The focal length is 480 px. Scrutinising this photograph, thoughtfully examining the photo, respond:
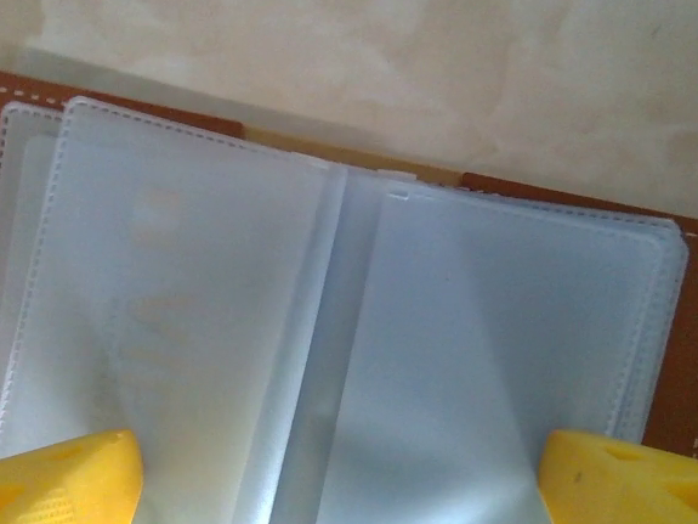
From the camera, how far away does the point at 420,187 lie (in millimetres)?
92

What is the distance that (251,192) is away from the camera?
0.093 metres

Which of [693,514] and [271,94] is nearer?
[693,514]

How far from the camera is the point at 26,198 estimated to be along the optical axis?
0.094 metres

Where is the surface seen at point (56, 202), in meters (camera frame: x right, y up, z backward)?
(-0.058, 0.012, -0.093)

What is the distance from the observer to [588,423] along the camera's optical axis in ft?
0.301

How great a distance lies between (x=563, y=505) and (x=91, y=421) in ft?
0.310

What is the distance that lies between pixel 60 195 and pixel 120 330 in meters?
0.029

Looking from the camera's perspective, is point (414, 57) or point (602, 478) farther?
point (414, 57)

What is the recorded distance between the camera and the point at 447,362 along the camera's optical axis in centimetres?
9.2

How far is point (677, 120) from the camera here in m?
0.093

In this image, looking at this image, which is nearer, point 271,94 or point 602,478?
point 602,478

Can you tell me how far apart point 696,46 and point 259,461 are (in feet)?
0.386

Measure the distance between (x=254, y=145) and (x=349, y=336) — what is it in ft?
0.137

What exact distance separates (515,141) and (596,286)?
3.2 cm

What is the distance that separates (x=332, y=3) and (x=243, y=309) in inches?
2.50

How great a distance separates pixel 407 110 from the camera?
97 millimetres

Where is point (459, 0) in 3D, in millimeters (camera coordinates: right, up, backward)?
(22, 51, -95)

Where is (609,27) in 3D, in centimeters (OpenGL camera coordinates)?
(5.1, 4.6, -9.3)

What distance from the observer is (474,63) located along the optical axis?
0.095m

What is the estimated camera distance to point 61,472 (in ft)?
0.233
